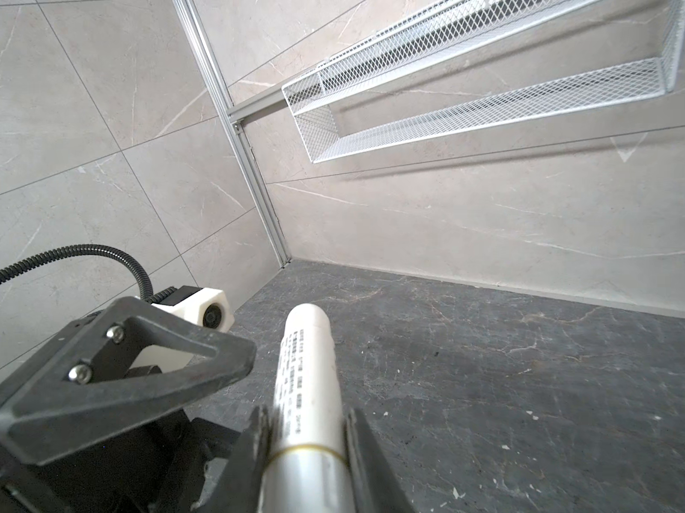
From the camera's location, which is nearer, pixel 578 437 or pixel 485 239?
pixel 578 437

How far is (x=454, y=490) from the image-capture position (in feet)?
1.059

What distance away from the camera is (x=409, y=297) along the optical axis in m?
0.597

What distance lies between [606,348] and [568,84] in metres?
0.313

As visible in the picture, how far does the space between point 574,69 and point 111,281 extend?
33.97 inches

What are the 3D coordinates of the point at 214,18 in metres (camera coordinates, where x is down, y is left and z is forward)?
(-0.527, 0.304, 0.647)

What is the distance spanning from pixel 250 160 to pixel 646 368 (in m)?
0.854

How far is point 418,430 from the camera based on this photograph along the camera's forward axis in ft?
1.252

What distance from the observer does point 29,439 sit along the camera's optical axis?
0.264 feet

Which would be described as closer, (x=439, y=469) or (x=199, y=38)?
(x=439, y=469)

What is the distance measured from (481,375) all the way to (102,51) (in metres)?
0.904

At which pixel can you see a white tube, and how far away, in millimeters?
[308,355], 106 millimeters

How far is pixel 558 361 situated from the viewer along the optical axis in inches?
16.36

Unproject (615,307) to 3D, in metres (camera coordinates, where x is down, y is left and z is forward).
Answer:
(0.069, -0.389, 0.465)

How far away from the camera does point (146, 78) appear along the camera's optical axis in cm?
61.8

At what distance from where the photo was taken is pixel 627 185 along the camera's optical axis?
0.418 meters

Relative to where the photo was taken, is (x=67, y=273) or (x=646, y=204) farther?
(x=67, y=273)

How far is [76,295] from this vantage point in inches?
21.35
